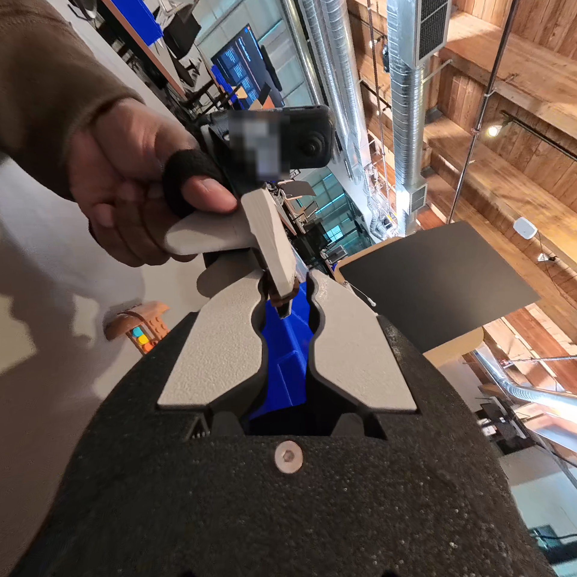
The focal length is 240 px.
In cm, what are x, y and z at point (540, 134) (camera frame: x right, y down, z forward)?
(257.5, -157.4, 247.3)

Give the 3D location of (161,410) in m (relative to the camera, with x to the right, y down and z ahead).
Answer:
(-0.032, 0.031, 0.062)

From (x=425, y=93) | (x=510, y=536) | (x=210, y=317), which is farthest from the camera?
(x=425, y=93)

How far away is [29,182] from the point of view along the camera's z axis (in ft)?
0.652

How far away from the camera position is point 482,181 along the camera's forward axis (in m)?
3.185

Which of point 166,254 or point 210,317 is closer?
point 210,317

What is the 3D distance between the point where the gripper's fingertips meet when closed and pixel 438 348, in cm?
55.1

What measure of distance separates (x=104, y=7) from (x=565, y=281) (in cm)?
534.6

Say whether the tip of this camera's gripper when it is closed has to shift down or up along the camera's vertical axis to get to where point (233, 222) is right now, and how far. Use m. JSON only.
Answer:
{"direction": "up", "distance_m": 0.026}

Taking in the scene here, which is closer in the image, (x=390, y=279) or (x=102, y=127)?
(x=102, y=127)

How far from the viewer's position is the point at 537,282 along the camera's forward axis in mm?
3605

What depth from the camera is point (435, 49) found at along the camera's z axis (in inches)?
90.73

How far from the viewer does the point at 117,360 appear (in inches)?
7.26

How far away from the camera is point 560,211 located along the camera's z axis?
2746 millimetres

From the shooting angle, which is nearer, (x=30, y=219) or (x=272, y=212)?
(x=272, y=212)

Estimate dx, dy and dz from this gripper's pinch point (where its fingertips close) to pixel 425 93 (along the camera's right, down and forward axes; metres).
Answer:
(1.594, -2.267, 2.674)

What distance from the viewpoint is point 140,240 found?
156mm

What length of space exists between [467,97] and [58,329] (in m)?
4.597

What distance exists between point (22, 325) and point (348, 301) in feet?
0.629

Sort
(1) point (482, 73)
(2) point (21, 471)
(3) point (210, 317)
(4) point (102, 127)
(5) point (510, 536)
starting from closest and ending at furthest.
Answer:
1. (5) point (510, 536)
2. (3) point (210, 317)
3. (2) point (21, 471)
4. (4) point (102, 127)
5. (1) point (482, 73)

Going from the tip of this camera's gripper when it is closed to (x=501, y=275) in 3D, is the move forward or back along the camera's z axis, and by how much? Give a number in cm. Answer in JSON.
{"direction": "forward", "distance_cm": 48.9}

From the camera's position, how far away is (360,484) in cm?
4.6

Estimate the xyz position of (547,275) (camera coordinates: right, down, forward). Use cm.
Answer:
(382.3, -18.9, 357.9)

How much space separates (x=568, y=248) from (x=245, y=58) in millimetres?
6241

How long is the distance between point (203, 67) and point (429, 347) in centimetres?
594.9

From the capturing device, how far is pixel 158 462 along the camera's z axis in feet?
0.159
